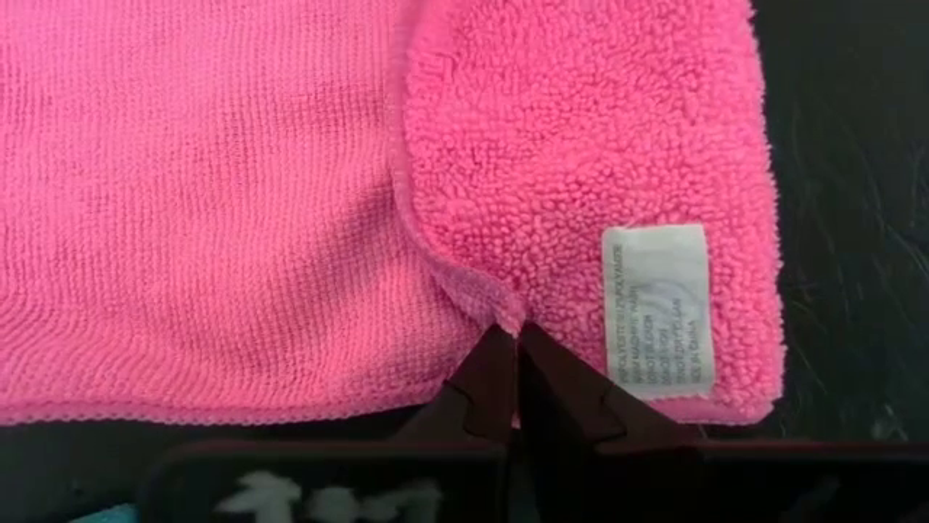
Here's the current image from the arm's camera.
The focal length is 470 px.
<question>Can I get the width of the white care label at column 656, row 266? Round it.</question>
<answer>2 centimeters</answer>
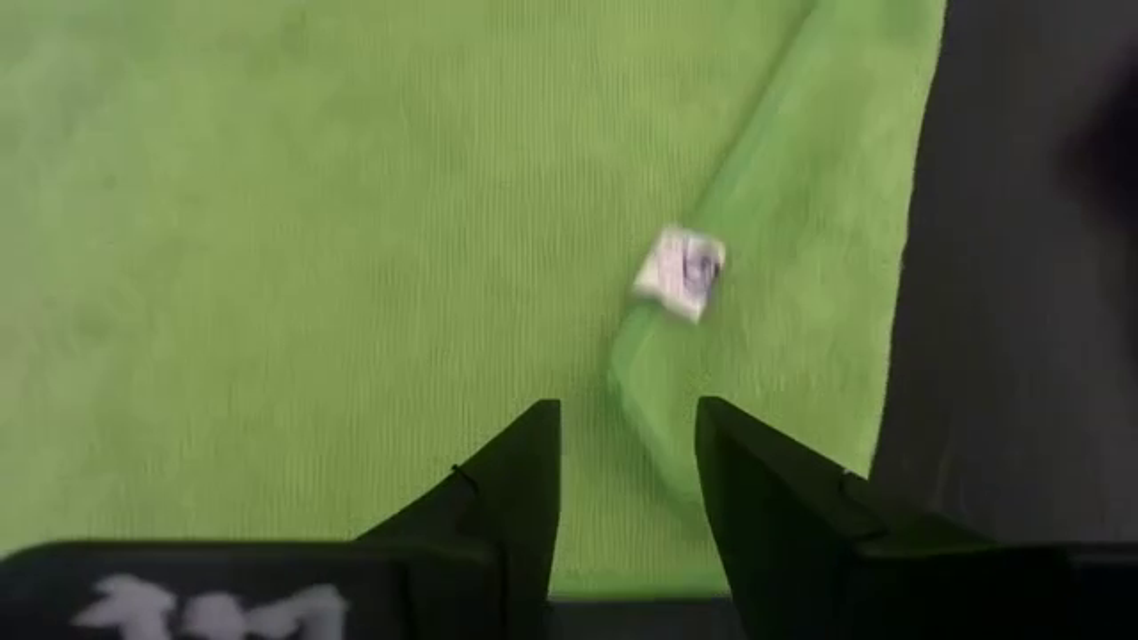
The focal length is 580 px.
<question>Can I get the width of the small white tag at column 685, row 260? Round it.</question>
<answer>2 centimeters</answer>
